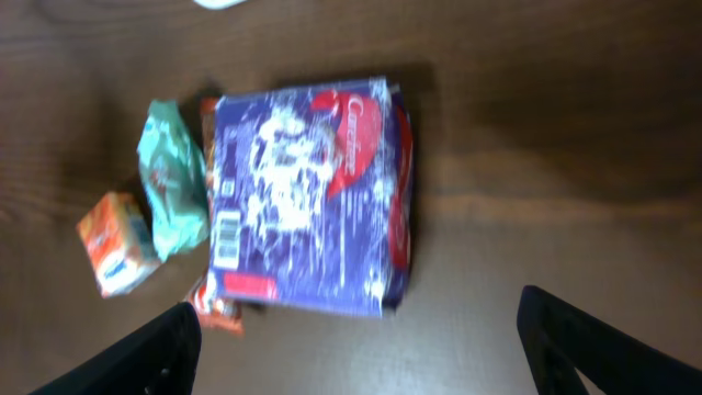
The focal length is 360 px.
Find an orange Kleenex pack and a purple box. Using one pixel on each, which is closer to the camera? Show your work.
Orange Kleenex pack: pixel (113, 230), depth ≈ 28.7 cm
Purple box: pixel (313, 171), depth ≈ 18.4 cm
Comparison: 18.4 < 28.7
Closer: purple box
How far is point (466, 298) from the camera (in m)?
0.211
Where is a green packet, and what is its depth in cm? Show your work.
Location: (171, 160)
Edge pixels: (158, 101), (188, 250)
Span in the image = √((188 − 158)² + (250 − 101)²) = 152 px
Physical span ≈ 11.2 cm
Depth = focal length × physical span ÷ span in the image = 360 × 11.2 ÷ 152 = 26.5 cm
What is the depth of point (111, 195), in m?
0.298
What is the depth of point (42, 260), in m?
0.369
